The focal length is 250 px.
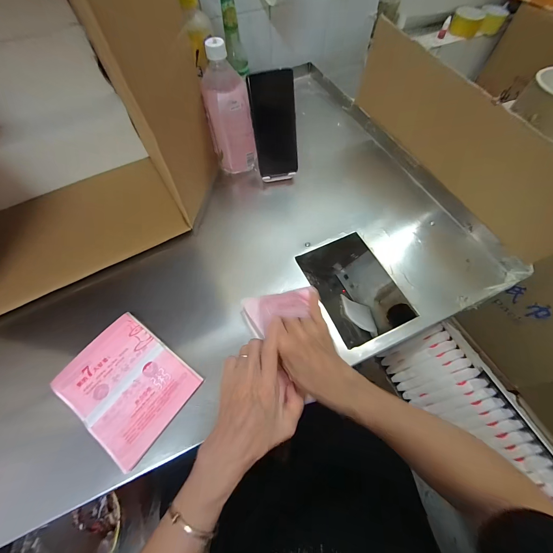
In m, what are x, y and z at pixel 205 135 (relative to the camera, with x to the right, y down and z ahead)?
(-0.130, -0.256, 0.450)

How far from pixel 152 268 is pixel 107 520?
74.0 centimetres

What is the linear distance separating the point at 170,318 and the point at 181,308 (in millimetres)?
29

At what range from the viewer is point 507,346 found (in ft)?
1.918

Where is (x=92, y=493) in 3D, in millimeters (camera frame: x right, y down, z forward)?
(-539, 637, 725)

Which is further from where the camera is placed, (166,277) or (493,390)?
(166,277)

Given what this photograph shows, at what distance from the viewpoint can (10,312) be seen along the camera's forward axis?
0.379 meters

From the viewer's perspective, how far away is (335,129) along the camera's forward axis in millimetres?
576

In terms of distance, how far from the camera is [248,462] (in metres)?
0.254

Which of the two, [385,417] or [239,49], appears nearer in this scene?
[385,417]

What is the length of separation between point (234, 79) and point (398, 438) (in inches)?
22.05

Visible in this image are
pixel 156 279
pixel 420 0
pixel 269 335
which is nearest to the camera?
pixel 269 335

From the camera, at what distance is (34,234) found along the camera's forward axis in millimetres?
426

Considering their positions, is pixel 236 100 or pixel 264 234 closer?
pixel 236 100

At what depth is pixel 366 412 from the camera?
0.938ft

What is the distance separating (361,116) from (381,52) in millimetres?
116

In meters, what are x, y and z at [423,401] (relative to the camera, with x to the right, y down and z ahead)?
(0.237, 0.201, 0.397)

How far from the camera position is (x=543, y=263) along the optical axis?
0.447 meters

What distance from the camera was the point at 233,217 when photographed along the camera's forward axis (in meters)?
0.512

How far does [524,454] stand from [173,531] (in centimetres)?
43.5

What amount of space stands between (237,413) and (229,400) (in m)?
0.020

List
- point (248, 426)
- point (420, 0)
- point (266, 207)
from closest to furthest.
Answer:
point (248, 426) < point (266, 207) < point (420, 0)

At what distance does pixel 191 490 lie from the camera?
0.844 feet
